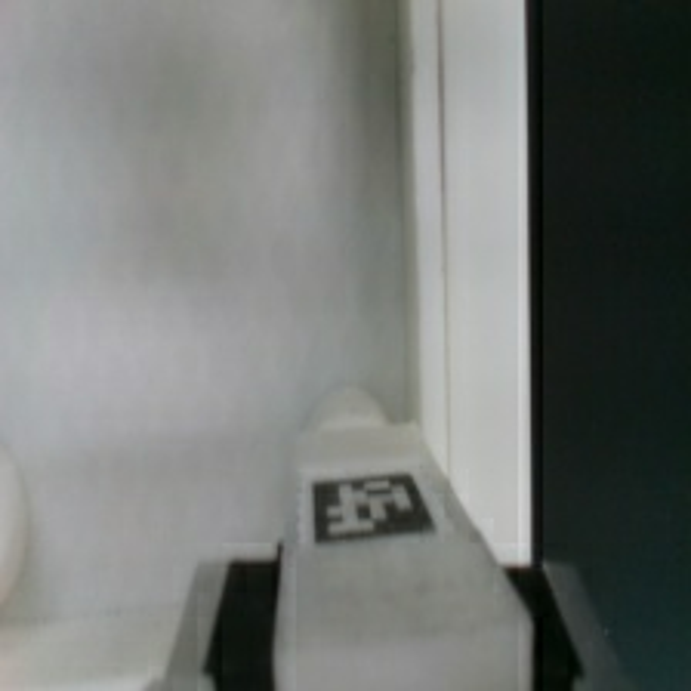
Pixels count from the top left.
1. Tell me the distance between the camera and point (143,260). Report lengths in cm. Number only.
14.6
2. How much distance separates the camera from point (26,436)? Report lengths in cm. Number only.
14.7
3. distance camera point (131,63)
Report lengths in cm. Number only.
14.3
4. If I'm looking through this camera, how far away is point (269,53)? Report lengths in cm. Number only.
14.4
5. At what distance from the camera does point (507,75) appear? Report lengths in cm. Number only.
12.1
6. From where this photo was taken, how far away is point (106,63)? Report lengths in cm. Number only.
14.3
7. Camera distance of point (442,405)? Report lengths in cm. Number only.
12.4
